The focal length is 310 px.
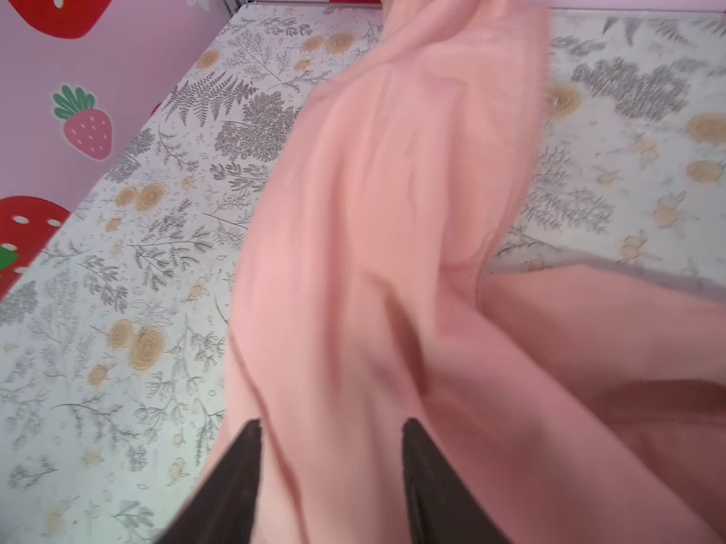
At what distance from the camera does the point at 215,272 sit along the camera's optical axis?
29.0 centimetres

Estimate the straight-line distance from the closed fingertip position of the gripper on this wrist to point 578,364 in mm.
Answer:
165

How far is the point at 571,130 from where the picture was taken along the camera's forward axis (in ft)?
0.92

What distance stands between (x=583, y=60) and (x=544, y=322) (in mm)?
258

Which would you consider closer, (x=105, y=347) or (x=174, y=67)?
(x=105, y=347)

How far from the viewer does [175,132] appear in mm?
391

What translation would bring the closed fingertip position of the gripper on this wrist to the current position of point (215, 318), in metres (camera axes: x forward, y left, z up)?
(0.176, 0.126, 0.008)

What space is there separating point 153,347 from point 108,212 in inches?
8.03

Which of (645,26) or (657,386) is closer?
(657,386)

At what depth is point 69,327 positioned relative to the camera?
0.974ft

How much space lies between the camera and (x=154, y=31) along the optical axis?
0.44 m

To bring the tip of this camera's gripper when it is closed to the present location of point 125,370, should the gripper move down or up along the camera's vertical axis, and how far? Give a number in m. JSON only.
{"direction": "down", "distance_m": 0.038}

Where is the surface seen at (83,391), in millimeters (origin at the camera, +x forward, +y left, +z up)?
(265, 266, -106)

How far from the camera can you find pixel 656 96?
0.911 feet

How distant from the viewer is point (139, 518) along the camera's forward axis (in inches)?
8.58

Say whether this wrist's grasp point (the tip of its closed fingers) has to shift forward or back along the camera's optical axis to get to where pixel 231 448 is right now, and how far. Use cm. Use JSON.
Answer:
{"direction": "back", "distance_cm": 1.7}

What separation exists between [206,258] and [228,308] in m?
0.06

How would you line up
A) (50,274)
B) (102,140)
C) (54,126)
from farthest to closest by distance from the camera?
(102,140) > (54,126) > (50,274)

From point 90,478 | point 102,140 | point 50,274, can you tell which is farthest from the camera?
point 102,140

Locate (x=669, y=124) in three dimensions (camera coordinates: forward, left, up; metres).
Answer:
(0.266, -0.240, 0.109)

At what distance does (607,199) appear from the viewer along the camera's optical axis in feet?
0.82

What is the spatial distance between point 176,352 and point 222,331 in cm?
4.8

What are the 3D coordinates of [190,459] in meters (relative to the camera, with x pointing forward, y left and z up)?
(0.228, 0.135, -0.137)

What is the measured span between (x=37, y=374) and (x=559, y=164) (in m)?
0.53

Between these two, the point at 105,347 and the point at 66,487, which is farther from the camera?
the point at 105,347

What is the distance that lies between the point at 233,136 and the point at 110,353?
0.26 metres

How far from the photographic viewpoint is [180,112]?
40.5 centimetres
